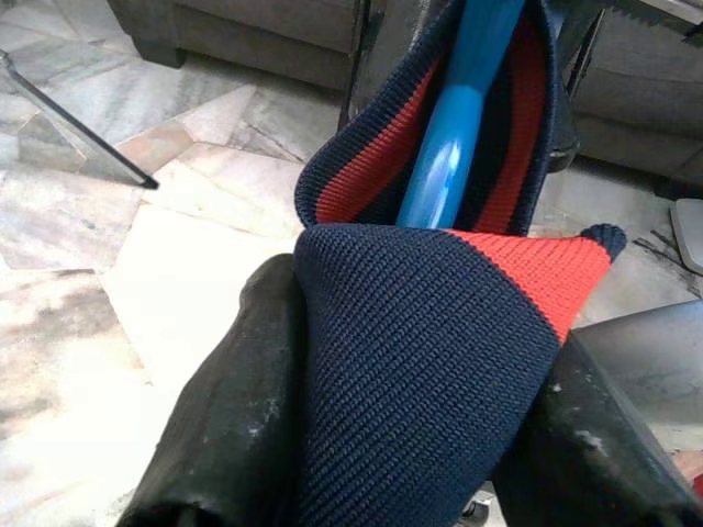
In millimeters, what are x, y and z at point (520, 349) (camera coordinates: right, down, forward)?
(22, 11, 58)

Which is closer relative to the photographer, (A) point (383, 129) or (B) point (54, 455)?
(A) point (383, 129)

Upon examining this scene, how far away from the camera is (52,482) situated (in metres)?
0.684

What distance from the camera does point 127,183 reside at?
40.02 inches

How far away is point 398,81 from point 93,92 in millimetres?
1348

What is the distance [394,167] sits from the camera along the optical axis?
96 mm

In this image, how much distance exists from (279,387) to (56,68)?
1.494m

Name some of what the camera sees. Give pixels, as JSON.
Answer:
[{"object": "blue hanger stem", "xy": [450, 142]}]

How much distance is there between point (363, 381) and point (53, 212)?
1108mm

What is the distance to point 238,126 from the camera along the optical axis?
1165mm

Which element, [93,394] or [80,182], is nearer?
[93,394]

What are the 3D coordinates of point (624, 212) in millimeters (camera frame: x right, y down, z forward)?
(737, -136, 1182)

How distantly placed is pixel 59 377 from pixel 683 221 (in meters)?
1.486

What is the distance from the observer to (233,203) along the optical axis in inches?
40.33

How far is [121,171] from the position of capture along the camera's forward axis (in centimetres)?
102.9

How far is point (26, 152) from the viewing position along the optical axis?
1030 mm

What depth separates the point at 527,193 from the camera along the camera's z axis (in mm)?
87

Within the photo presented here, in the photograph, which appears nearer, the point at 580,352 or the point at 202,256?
the point at 580,352
